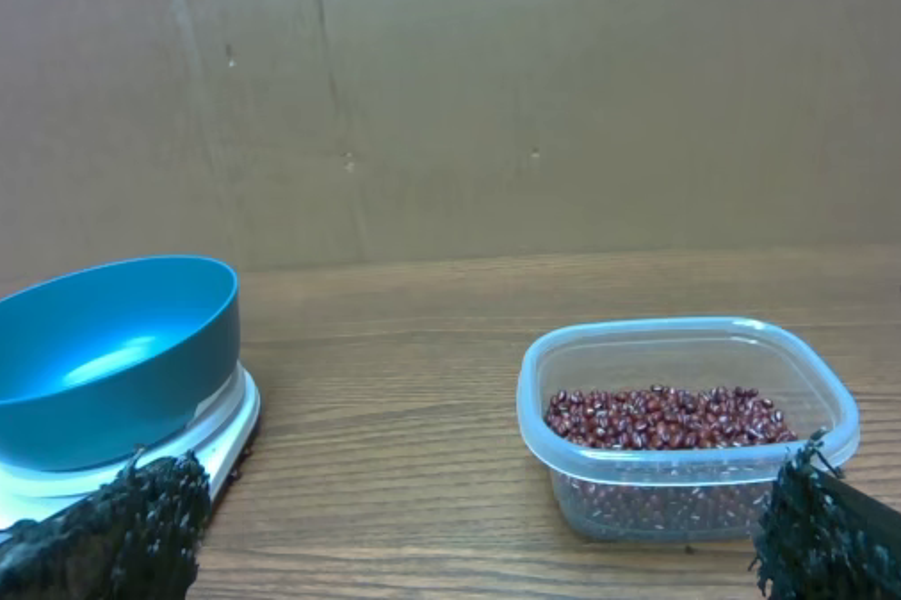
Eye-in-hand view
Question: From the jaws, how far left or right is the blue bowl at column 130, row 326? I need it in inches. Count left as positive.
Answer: 10.3

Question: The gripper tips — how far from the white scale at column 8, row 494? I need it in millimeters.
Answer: 366

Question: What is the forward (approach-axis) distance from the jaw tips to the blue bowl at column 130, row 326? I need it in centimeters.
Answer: 28.8

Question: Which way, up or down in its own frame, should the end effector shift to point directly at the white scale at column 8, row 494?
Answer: down

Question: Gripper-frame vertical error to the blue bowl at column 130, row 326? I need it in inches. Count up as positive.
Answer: -5.3

